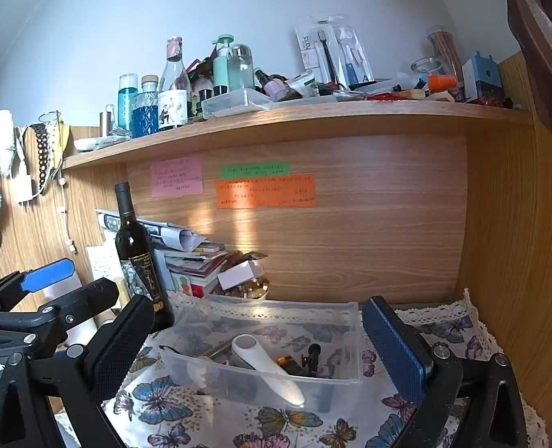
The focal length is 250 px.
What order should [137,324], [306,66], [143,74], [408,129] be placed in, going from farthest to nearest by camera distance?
[143,74] → [306,66] → [408,129] → [137,324]

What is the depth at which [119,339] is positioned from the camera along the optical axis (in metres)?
0.07

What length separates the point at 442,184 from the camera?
0.40 meters

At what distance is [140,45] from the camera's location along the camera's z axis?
0.47 metres

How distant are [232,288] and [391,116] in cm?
40.3

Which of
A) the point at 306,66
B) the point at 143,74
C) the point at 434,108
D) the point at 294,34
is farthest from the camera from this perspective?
the point at 143,74

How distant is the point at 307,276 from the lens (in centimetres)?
50.9

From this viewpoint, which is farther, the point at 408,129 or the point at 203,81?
the point at 203,81

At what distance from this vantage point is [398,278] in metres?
0.46

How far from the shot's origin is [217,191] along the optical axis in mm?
514

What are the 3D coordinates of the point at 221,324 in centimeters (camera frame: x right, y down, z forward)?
(-10.1, 18.8, 43.2)

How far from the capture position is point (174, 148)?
0.38m

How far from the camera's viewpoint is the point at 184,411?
0.24m

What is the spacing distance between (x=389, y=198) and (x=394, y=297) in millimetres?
207

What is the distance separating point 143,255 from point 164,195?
0.21 metres

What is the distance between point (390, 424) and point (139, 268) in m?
0.45

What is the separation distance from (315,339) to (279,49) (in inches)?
21.92

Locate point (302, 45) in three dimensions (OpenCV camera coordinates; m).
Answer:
(0.053, -0.319, 0.363)

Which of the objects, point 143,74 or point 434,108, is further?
point 143,74

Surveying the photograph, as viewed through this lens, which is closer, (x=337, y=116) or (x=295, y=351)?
(x=337, y=116)

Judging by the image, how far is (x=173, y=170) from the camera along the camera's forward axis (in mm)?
526

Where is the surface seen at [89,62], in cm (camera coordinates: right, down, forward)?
(-59.7, -54.2, 51.5)

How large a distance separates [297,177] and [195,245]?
0.814 feet
